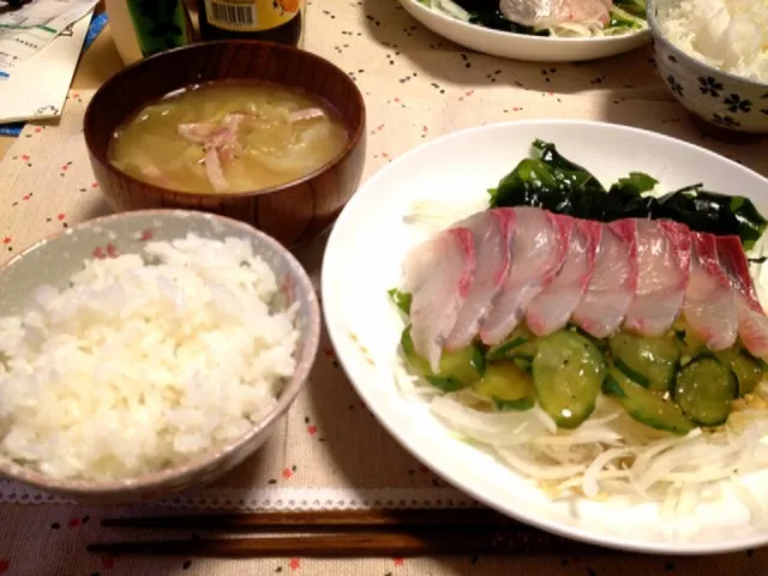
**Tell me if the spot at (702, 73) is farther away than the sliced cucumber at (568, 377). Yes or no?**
yes

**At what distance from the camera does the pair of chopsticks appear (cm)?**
39.1

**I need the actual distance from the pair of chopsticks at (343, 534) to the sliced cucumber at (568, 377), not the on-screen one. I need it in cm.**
10.2

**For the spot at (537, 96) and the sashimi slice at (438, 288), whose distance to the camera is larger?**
spot at (537, 96)

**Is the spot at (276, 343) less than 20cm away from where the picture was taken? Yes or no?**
no

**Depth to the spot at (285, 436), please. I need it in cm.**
42.5

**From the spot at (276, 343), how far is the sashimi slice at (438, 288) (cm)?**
7.8

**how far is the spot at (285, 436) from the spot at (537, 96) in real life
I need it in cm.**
29.3

